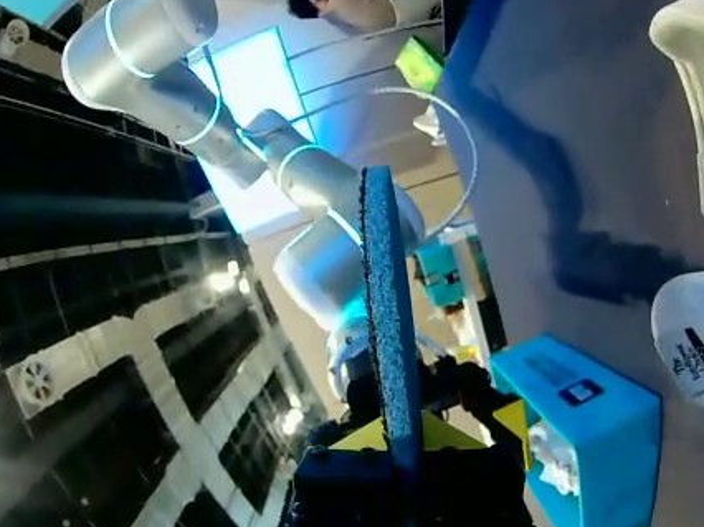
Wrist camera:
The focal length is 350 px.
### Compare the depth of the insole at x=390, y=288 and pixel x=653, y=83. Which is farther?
pixel x=653, y=83

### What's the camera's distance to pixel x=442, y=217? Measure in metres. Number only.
2.292

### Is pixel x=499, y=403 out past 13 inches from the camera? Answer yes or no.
no

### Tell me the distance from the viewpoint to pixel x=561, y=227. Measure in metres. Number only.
0.464

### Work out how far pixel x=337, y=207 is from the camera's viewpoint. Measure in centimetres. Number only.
39.2

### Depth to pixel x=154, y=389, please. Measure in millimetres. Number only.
4028

